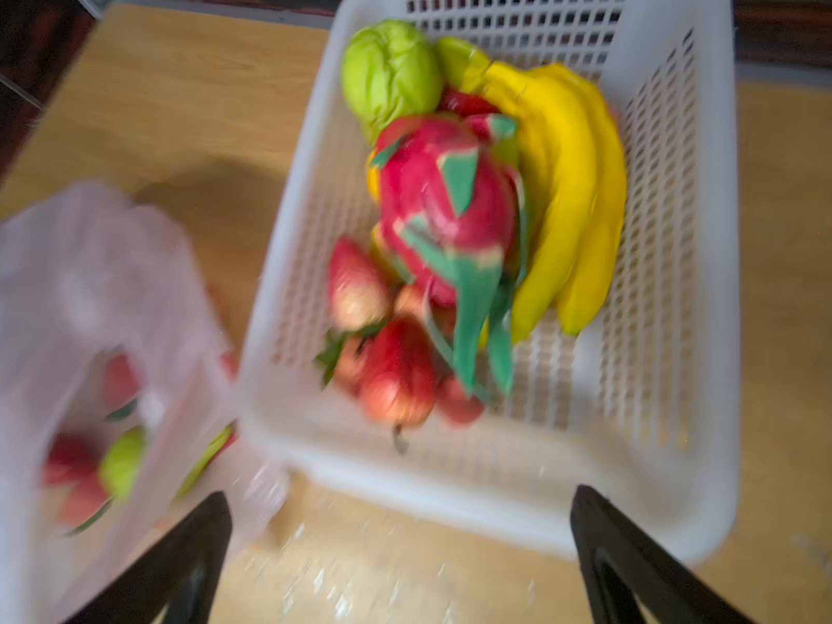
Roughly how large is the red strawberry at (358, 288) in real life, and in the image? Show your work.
Physical span ≈ 6.4 cm
Opposite edges: (350, 238), (364, 326)
Span in pixels = √((364 - 350)² + (326 - 238)²) = 89 px
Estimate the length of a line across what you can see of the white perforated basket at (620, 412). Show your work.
Physical span ≈ 27.1 cm
Opposite edges: (262, 278), (738, 280)
Span in pixels = √((738 - 262)² + (280 - 278)²) = 476 px
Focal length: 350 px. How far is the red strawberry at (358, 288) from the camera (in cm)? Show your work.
Distance from the camera = focal length · physical span / span in pixels = 350 · 6.4 / 89 = 25.2 cm
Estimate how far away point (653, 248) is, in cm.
21.9
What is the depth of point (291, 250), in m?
0.250
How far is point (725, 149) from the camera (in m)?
0.190
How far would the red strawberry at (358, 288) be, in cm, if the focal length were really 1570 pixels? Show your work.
Distance from the camera = focal length · physical span / span in pixels = 1570 · 6.4 / 89 = 112.9 cm
